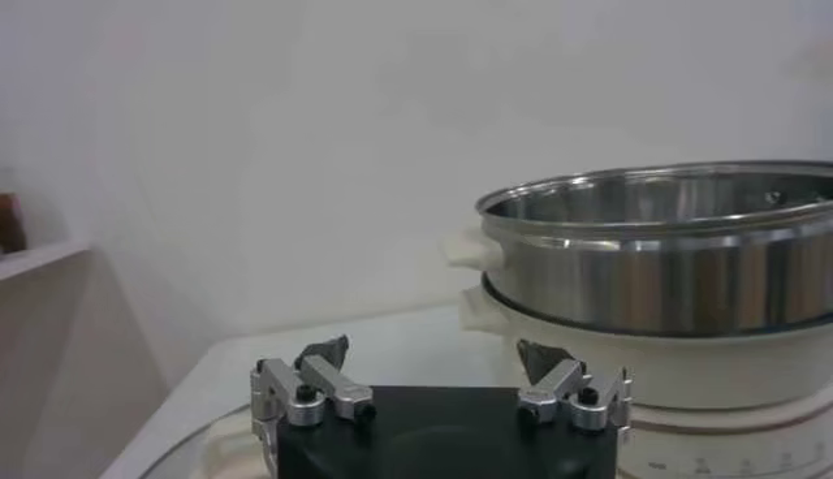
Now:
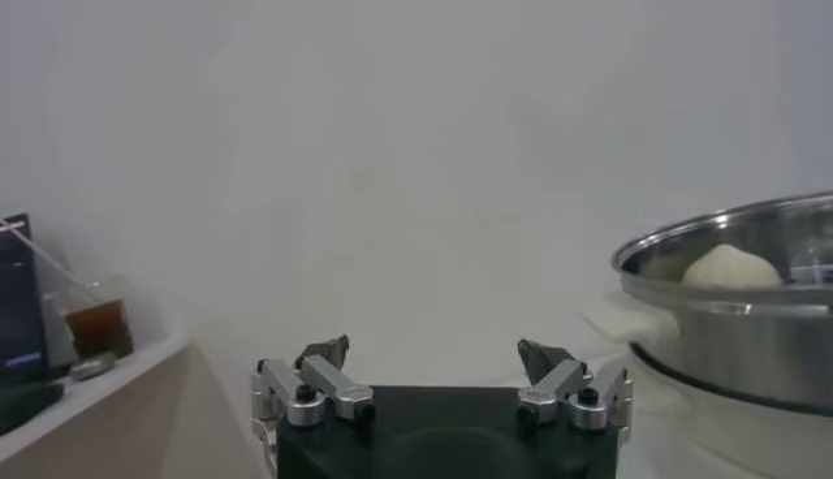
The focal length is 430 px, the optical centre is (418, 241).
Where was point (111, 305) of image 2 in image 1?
[2, 198]
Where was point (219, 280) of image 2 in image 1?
[125, 188]
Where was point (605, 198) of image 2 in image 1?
[508, 154]
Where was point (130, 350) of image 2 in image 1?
[22, 247]
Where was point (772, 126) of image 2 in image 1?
[659, 109]
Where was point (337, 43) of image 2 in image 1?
out of view
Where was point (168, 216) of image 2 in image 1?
[70, 115]
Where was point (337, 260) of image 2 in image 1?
[248, 182]
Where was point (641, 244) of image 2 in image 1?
[510, 193]
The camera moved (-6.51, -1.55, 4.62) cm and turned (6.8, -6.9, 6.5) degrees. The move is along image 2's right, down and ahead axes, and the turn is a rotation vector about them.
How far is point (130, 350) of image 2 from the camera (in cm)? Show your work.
Match in image 1: (22, 247)
Lens distortion: small
With the camera's turn undone = (22, 247) rotated by (-6.8, 6.9, -6.5) degrees = (109, 334)
Parallax in x = 109 - 130 = -21 px
Pixels from centre = 109 - 418 = -309 px
Depth = (focal length * move right - pixels from centre * move ahead) / parallax = (430 * (-6.51) - (-309) * 4.62) / (-21) = (-2799.3 - (-1427.58)) / (-21) = -1371.72 / (-21) = 65.3 cm
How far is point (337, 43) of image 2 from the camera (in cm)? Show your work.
Match in image 1: out of view, so can't triangulate
Estimated depth ~ 63.3 cm
